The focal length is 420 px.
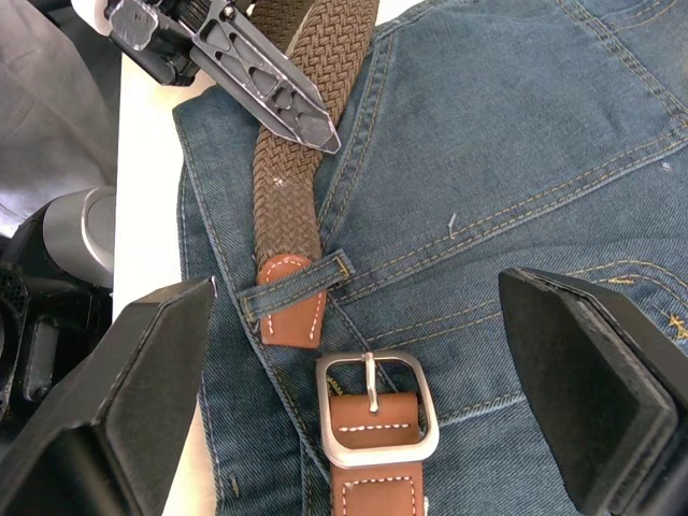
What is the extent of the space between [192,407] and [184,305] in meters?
0.021

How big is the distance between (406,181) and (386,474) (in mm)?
118

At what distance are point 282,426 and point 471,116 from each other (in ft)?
0.527

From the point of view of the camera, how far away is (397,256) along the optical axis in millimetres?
177

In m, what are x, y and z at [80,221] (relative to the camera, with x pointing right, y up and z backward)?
(-0.213, 0.027, -0.335)

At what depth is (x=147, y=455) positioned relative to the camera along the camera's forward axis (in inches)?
2.63

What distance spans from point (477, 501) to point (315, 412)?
0.206ft

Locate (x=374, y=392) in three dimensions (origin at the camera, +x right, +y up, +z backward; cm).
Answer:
(1.0, -4.8, -14.7)

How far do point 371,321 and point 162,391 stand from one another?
0.105 metres

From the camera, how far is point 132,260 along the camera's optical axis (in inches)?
8.91

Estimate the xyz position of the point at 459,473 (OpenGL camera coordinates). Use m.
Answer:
(0.039, -0.076, -0.146)

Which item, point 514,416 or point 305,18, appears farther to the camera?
point 305,18

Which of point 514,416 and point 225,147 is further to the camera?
point 225,147

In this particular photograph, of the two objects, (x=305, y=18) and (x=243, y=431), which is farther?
(x=305, y=18)

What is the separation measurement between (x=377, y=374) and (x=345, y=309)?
0.029 meters

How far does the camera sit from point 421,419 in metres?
0.146

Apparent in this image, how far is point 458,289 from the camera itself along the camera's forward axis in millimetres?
173

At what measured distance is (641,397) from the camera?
0.058m

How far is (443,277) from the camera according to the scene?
17.5 cm

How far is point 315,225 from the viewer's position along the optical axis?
181 mm

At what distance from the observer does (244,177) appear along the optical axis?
0.192 metres
